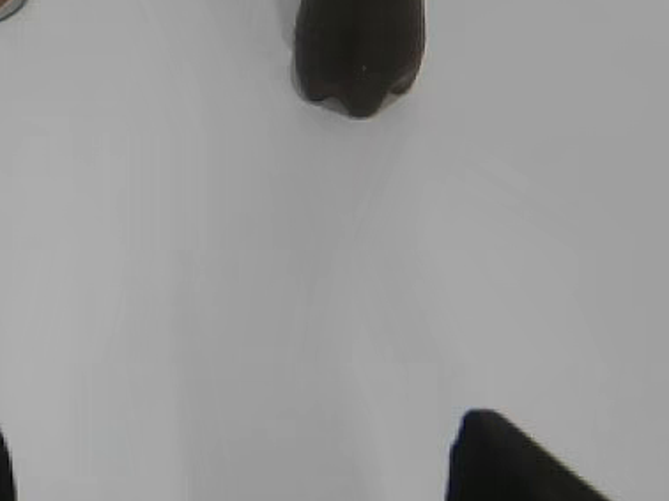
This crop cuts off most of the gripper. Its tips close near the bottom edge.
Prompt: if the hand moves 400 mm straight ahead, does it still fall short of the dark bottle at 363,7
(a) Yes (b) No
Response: b

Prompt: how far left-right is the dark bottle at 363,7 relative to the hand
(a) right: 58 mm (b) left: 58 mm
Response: a

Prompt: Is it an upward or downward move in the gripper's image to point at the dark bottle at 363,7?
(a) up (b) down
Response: a

